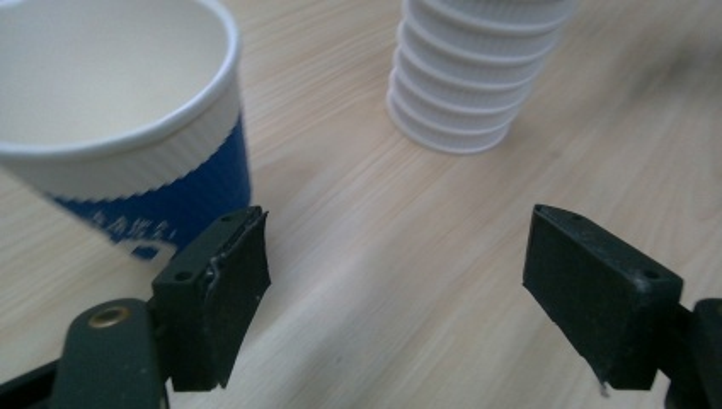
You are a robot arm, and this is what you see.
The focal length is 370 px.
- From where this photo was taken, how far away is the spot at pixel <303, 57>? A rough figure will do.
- Approximately 26 centimetres.
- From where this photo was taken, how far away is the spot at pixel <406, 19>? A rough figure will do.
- Approximately 18 centimetres.
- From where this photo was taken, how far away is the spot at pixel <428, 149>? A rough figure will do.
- Approximately 22 centimetres.
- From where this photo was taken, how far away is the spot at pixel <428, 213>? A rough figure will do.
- Approximately 19 centimetres.
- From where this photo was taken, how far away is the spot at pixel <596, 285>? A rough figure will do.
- Approximately 7 centimetres.
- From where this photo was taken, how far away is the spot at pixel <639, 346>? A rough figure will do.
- Approximately 7 centimetres.
